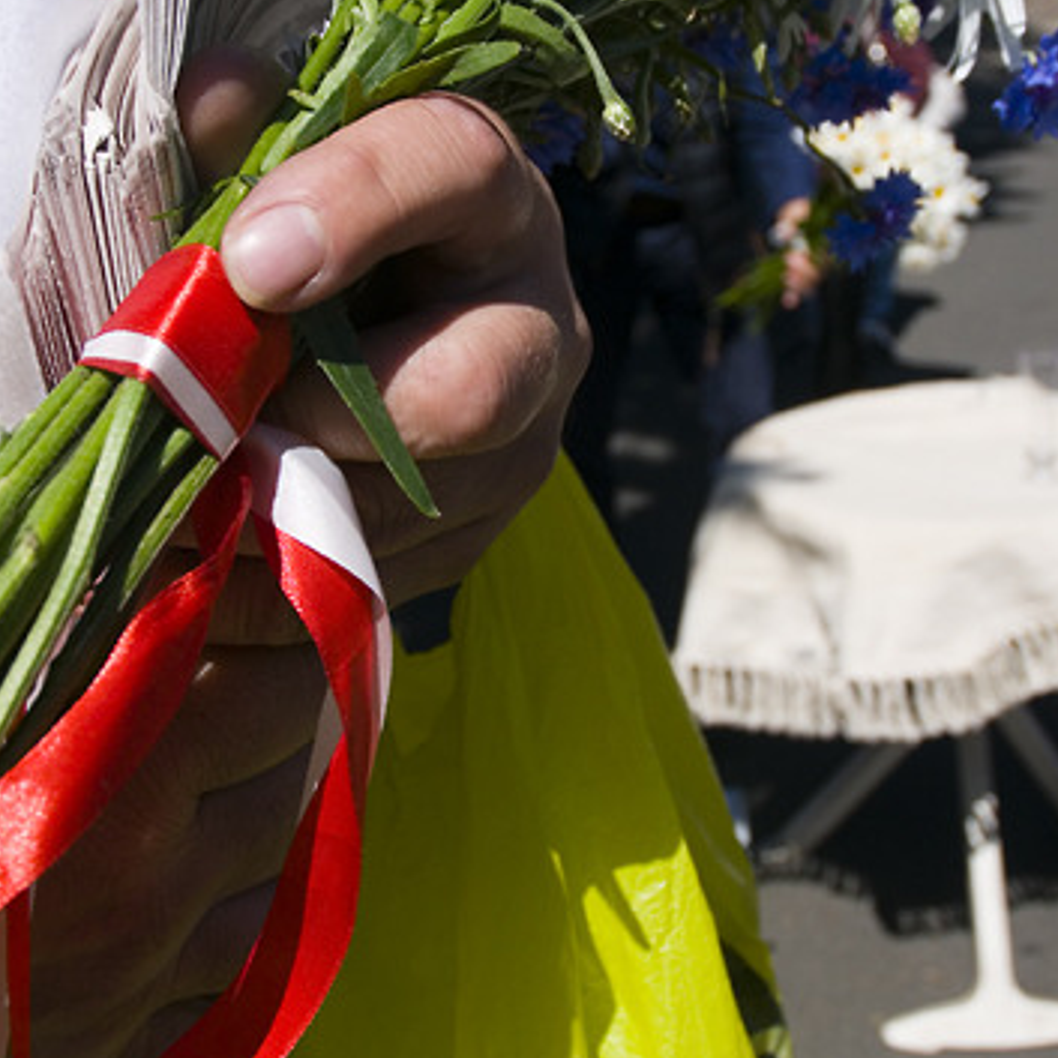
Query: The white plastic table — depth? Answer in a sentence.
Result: From where the picture was taken, the white plastic table is about 2.64 metres away.
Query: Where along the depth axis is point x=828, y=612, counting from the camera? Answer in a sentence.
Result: Point x=828, y=612 is at a depth of 2.69 metres.
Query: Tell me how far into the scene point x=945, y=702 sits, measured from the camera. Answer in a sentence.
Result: The distance between the lens and point x=945, y=702 is 2.62 metres.
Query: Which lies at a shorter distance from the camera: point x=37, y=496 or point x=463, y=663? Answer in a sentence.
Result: In this photo, of point x=37, y=496 and point x=463, y=663, the one closer to the camera is point x=37, y=496.
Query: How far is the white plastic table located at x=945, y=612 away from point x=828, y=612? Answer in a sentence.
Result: The Euclidean distance from the white plastic table located at x=945, y=612 to point x=828, y=612 measures 0.14 metres.
